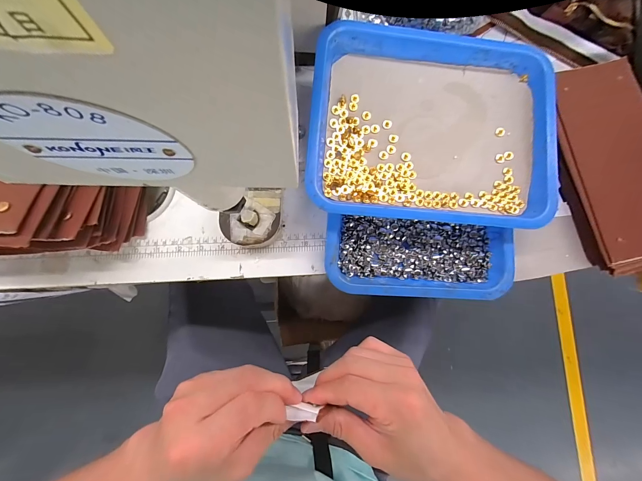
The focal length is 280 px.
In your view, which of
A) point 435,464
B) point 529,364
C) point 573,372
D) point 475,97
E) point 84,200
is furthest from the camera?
point 529,364

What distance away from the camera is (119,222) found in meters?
0.324

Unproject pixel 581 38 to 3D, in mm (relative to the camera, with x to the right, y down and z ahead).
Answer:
(355, -275, 378)

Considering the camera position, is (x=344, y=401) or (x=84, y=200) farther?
(x=84, y=200)

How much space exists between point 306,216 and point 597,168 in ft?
1.298

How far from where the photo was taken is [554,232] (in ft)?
1.186

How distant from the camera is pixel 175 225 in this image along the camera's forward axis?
346mm

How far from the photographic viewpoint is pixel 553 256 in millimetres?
361

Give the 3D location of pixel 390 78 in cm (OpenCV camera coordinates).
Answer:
(8.6, -20.1, 34.4)

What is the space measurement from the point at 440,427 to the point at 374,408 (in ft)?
0.202

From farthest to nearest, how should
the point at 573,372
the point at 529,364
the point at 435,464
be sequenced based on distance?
the point at 529,364, the point at 573,372, the point at 435,464

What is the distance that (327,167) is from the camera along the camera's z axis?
1.062 ft

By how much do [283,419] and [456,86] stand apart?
1.331 feet

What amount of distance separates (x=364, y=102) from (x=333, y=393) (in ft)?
1.033

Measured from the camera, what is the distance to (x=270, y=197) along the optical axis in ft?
1.061

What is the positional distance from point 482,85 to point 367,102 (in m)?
0.148

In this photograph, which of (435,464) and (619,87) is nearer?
(435,464)

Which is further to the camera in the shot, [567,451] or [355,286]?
[567,451]

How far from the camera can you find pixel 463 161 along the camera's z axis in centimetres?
33.8

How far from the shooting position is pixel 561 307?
1.046 metres

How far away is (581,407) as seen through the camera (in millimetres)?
991

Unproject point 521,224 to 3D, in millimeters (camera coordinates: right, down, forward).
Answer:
(224, -18, 309)

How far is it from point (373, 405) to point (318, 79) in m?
0.321
